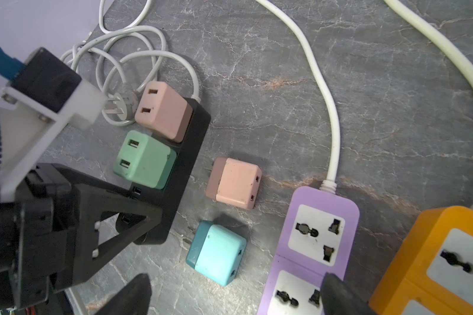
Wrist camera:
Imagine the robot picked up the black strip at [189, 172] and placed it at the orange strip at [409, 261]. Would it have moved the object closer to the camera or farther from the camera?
Closer
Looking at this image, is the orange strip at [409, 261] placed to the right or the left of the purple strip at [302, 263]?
Right
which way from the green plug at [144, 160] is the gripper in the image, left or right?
Right
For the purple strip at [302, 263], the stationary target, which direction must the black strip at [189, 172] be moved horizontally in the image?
Right
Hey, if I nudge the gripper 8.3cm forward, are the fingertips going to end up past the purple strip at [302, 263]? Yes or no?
Yes
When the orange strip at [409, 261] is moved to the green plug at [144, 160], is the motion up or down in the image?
Up
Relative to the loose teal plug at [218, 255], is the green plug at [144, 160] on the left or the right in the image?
Left
